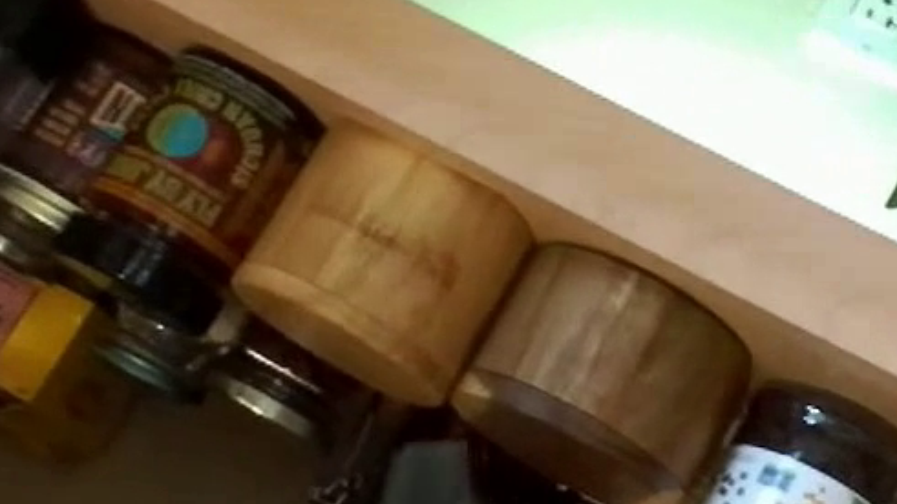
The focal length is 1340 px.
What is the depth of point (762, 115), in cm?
78.3
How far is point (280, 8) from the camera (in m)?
0.452
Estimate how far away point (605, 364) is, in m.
0.456
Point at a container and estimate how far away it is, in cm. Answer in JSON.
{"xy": [379, 271], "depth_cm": 45.0}
